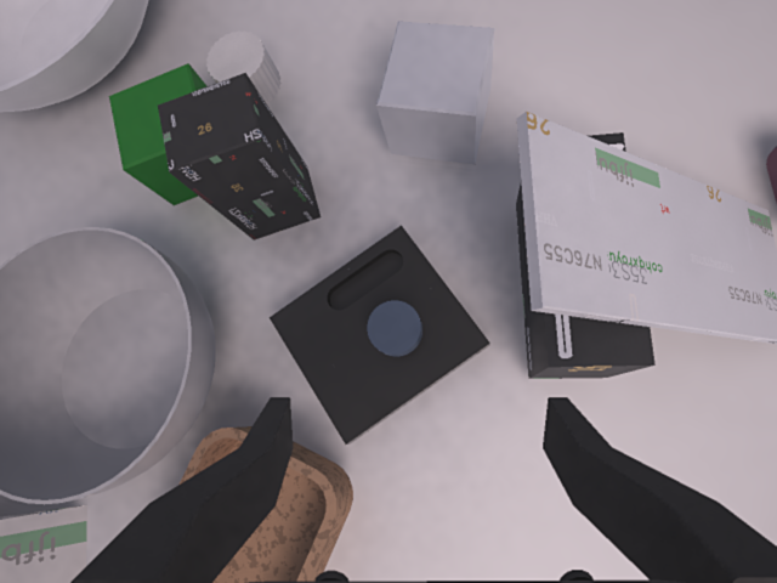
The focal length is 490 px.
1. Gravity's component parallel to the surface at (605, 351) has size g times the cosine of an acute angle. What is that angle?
90°
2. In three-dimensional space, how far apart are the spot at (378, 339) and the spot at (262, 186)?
8.3cm
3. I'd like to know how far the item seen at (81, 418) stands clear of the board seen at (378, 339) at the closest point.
2.5cm
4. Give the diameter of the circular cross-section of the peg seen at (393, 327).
2.4cm
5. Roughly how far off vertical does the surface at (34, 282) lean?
11°
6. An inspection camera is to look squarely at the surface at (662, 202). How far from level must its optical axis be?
51°
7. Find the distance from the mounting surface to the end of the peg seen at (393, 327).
0.9cm
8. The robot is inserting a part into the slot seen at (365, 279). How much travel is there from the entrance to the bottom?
0.5cm
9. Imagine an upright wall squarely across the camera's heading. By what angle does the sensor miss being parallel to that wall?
73°
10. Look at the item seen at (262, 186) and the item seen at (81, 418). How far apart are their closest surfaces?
2.9cm
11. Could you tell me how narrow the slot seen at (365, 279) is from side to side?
1.3cm
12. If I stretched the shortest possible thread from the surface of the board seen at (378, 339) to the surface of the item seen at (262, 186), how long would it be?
3.2cm
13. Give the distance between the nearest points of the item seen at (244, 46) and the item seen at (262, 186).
4.6cm
